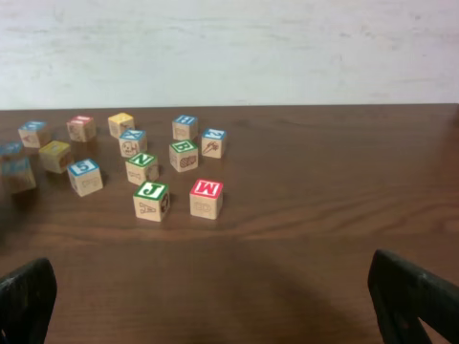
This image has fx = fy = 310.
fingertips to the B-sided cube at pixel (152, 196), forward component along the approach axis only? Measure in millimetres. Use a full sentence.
In the gripper's forward direction, the gap from the tips to the B-sided cube at pixel (152, 196) measures 214 millimetres.

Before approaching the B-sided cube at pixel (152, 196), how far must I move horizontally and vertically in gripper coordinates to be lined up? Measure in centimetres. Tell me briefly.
The gripper should go 5.7 centimetres left and 9.0 centimetres down.

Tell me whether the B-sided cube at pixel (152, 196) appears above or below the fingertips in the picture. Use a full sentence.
The B-sided cube at pixel (152, 196) appears above the fingertips in the picture.

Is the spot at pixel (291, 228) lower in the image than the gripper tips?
No.

